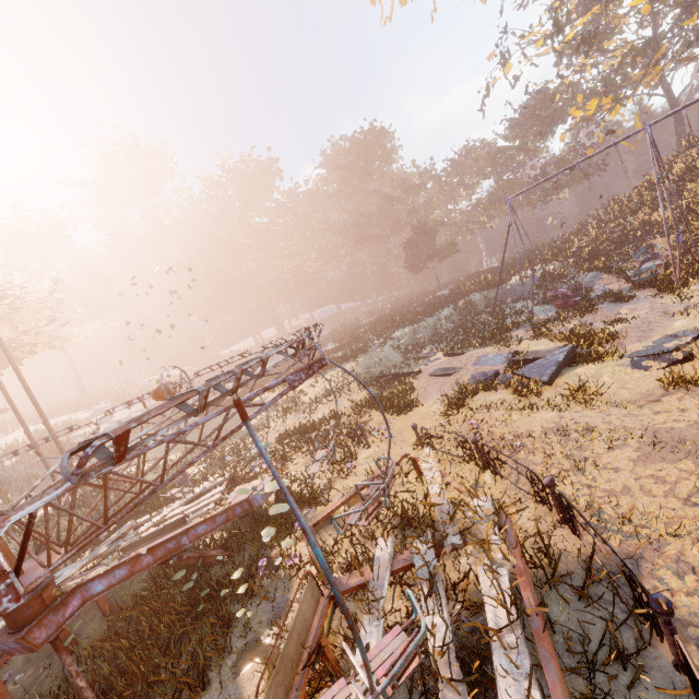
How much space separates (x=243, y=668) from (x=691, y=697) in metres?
4.98

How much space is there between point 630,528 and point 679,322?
9.28 m

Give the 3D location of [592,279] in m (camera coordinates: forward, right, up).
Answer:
(20.19, 14.04, 4.07)

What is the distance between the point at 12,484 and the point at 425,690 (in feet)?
103

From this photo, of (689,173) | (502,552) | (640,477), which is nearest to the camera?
(502,552)

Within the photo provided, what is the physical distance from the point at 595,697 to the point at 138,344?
219ft

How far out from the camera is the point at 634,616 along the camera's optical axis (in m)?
3.28

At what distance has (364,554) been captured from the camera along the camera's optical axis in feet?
19.0

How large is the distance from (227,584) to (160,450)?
16.0 meters

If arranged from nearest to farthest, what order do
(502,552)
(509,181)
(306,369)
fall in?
1. (306,369)
2. (502,552)
3. (509,181)

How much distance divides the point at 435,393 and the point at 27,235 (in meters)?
56.5

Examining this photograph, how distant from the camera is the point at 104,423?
35.7 metres

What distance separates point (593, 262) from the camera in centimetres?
2330

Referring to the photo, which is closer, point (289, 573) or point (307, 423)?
point (289, 573)

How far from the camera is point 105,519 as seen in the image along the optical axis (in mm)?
4172

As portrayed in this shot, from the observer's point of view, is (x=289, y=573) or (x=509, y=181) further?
(x=509, y=181)

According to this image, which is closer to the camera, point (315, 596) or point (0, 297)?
point (315, 596)

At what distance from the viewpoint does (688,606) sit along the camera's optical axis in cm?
348

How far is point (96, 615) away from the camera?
7777mm

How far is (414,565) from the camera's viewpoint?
15.2 feet

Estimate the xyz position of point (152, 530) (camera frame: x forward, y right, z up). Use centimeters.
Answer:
(914, -516, -473)

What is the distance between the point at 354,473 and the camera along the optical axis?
8836 mm

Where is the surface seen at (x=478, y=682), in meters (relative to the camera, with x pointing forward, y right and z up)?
(3.67, 1.36, -3.49)
